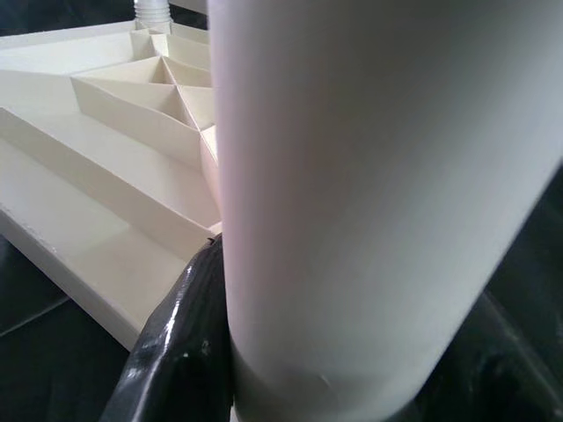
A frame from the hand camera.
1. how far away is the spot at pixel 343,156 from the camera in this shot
Roughly 44 mm.
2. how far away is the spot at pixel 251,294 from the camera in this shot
Roughly 54 mm.
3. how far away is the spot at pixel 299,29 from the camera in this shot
Roughly 40 mm.
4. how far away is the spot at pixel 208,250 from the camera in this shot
Roughly 74 mm.
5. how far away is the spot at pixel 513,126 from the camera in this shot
Roughly 42 mm.
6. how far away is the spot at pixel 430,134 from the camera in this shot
Roughly 41 mm.
